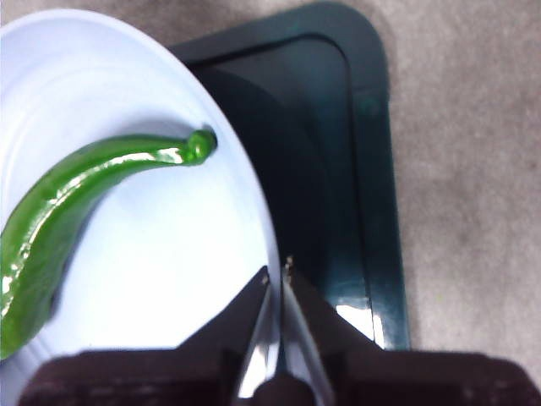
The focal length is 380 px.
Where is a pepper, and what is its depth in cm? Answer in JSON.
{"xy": [40, 233], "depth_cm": 16.8}
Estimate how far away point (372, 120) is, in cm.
13.8
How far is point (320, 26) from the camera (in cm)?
14.3
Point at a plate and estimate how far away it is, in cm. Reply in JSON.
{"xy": [175, 240], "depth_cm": 16.9}
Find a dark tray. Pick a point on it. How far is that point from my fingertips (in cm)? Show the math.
Where the fingertips would meet: pixel (280, 293), depth ≈ 12.3 cm
Dark tray: pixel (296, 78), depth ≈ 15.1 cm
Forward = object depth - fingertip depth = 15.1 - 12.3 = 2.8 cm
Right of the fingertips ≈ 0.6 cm
Down from the fingertips ≈ -7.8 cm
Total distance = √(forward² + right² + down²) = √(2.8² + 0.6² + (-7.8)²) = 8.3 cm
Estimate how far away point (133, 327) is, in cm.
18.5
